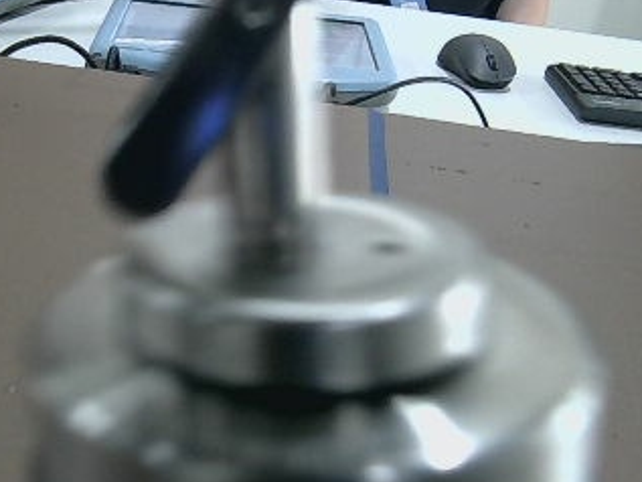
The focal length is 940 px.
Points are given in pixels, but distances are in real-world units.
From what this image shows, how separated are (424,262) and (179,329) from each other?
6.0cm

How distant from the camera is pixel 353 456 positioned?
16.6 centimetres

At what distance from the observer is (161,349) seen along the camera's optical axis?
177mm

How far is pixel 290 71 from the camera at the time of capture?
17.3cm

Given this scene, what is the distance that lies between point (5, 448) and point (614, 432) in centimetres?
22.0

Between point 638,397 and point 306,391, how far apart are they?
0.824 feet

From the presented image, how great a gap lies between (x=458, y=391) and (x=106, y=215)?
11.10 inches

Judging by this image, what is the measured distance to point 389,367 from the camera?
0.176 metres

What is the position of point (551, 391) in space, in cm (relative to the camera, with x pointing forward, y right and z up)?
(24.8, 5.8, -3.8)

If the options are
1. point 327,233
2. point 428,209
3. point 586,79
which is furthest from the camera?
point 586,79

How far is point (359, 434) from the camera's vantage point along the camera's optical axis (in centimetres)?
16.9

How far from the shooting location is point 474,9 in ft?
5.184

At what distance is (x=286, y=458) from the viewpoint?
0.164 meters

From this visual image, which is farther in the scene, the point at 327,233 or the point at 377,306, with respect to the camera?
the point at 327,233

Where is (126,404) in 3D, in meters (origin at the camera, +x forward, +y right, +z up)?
(0.178, -0.037, -0.031)

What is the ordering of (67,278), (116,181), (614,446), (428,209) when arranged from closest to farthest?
(116,181) < (614,446) < (67,278) < (428,209)

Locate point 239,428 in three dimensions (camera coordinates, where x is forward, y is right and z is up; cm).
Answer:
(16.7, -1.4, -3.3)

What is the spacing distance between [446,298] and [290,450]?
0.169ft

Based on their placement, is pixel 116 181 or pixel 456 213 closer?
pixel 116 181

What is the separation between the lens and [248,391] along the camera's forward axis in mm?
169

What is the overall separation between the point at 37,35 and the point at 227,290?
0.860 metres

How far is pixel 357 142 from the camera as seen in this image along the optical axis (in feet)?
1.861

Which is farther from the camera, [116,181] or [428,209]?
[428,209]
